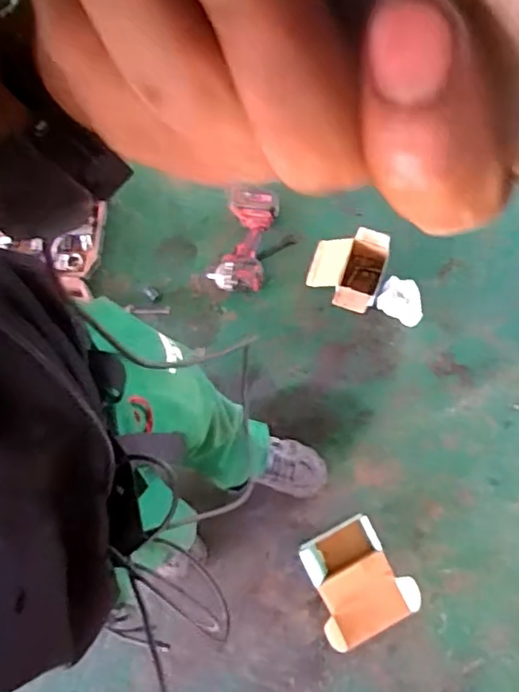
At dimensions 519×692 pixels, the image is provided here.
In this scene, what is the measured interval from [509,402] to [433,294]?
1.028 feet

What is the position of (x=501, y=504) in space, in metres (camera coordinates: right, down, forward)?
(0.548, 0.358, 1.331)

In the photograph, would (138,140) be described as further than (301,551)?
No

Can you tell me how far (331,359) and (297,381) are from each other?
99 millimetres

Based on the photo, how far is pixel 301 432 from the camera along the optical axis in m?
1.40

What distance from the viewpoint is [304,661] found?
4.172 ft

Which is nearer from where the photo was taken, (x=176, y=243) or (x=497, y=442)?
(x=497, y=442)

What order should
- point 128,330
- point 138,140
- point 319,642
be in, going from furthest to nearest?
1. point 319,642
2. point 128,330
3. point 138,140

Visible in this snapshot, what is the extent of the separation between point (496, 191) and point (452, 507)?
137.1 cm

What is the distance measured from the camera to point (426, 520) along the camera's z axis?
4.380 ft

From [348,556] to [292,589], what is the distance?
0.460ft

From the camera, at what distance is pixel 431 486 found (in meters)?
1.35

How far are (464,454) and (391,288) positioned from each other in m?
0.42

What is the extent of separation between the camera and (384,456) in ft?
4.50

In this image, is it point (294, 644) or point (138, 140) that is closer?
point (138, 140)

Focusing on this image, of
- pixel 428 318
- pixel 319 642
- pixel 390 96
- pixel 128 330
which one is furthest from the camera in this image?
pixel 428 318

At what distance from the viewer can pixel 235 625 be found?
4.361 feet

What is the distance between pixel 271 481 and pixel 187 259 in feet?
1.93

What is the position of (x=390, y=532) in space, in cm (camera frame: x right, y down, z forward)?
(29.3, 41.0, 133.0)

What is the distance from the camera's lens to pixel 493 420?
4.465ft

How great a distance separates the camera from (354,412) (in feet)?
4.60

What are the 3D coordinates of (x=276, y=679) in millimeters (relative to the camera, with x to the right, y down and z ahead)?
(41, 675, 1274)

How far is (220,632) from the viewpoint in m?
1.31
